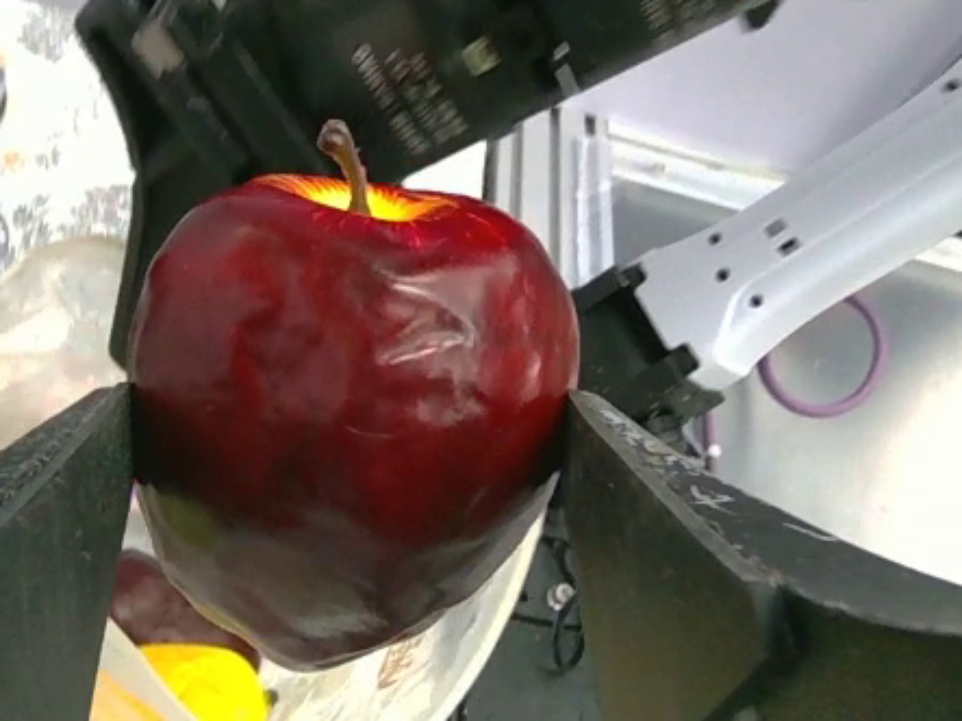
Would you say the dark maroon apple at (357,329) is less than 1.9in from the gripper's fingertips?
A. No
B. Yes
B.
